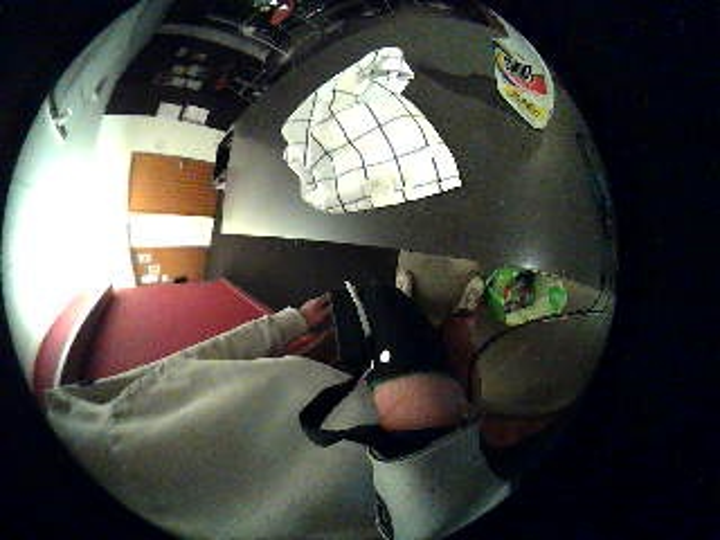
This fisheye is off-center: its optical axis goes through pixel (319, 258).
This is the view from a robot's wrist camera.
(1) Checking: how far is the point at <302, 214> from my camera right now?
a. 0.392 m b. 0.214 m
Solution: a. 0.392 m
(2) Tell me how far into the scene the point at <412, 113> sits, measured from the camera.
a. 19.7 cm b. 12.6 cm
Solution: a. 19.7 cm
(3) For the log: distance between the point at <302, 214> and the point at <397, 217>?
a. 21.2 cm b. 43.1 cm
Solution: a. 21.2 cm
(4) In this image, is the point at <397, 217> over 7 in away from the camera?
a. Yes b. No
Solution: a. Yes
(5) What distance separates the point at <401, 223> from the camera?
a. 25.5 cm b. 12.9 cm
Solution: a. 25.5 cm
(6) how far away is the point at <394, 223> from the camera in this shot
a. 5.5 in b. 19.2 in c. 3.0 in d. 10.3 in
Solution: d. 10.3 in
